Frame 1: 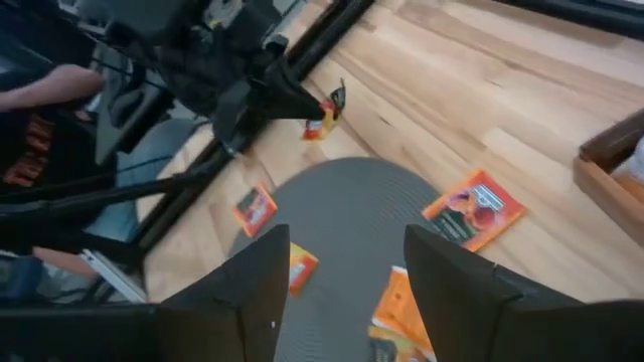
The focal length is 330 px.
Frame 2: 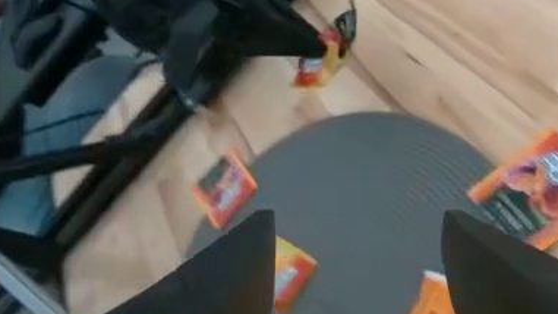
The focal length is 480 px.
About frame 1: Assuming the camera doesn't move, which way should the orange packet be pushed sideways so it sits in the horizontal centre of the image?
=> left
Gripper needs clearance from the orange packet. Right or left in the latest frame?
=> left
